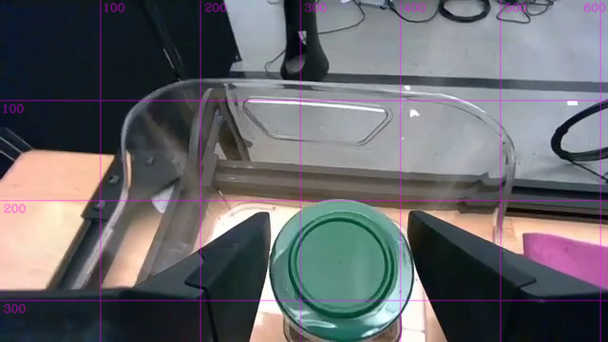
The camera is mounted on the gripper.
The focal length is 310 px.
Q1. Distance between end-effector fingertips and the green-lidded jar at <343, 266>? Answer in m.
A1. 0.026 m

